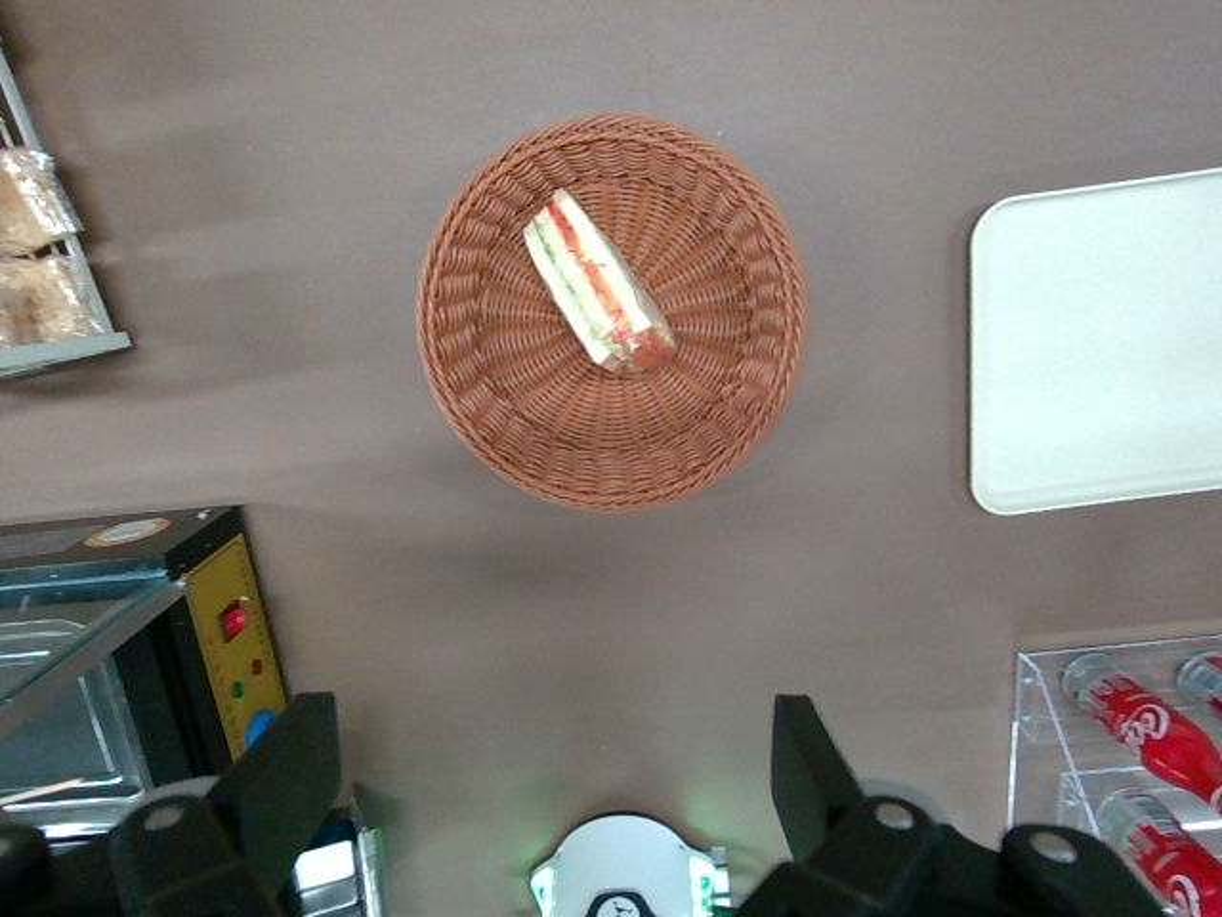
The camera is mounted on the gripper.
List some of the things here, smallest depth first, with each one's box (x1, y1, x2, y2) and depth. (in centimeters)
- wrapped sandwich: [523, 189, 676, 374]; 48.9 cm
- red soda bottle: [1098, 791, 1222, 917]; 54.5 cm
- black toaster oven: [0, 506, 286, 842]; 54.8 cm
- plastic bread bag: [0, 256, 105, 344]; 55.9 cm
- red soda bottle: [1062, 653, 1222, 810]; 57.1 cm
- round wicker basket: [418, 115, 806, 510]; 58.2 cm
- white tray: [970, 168, 1222, 514]; 60.8 cm
- clear acrylic rack: [1008, 636, 1222, 856]; 72.3 cm

